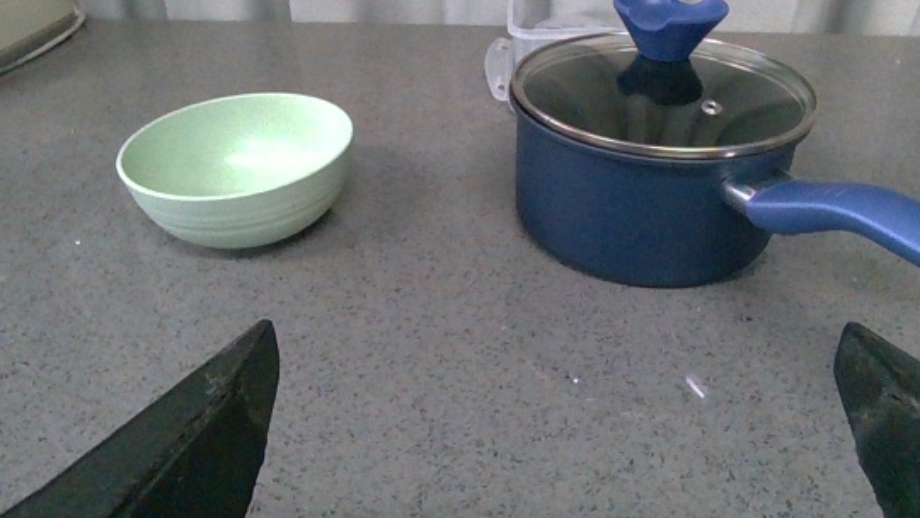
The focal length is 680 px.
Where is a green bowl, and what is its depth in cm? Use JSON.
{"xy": [227, 171], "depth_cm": 45.3}
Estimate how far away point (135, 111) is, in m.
0.572
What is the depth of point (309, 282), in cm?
37.6
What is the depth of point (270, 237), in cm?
38.1
